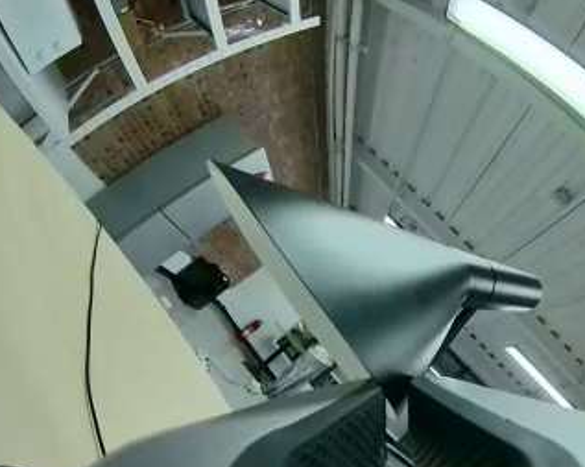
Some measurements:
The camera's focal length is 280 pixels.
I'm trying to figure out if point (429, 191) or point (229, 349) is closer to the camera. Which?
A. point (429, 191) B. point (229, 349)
A
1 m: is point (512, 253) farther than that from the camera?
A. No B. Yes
B
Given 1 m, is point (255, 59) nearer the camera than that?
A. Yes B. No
B
